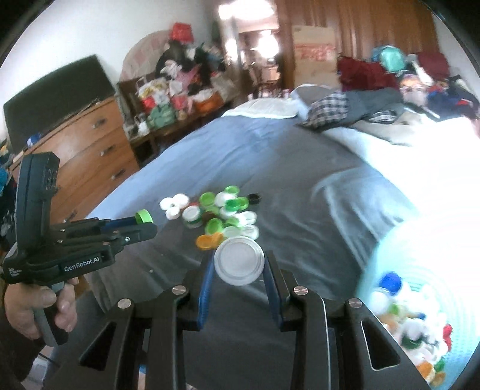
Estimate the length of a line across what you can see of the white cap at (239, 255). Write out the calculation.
Actual size ≈ 3.2 cm
Edge pixels: (239, 236), (239, 286)
Apparent size = 286 - 236 = 50 px
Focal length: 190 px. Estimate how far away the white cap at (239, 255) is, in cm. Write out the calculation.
Distance = focal length * actual size / apparent size = 190 * 3.2 / 50 = 12.2 cm
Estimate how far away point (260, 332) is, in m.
0.195
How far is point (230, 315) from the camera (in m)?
0.218
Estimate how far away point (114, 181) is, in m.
0.990
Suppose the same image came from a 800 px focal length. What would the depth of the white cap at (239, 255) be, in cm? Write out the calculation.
Distance = focal length * actual size / apparent size = 800 * 3.2 / 50 = 51.2 cm
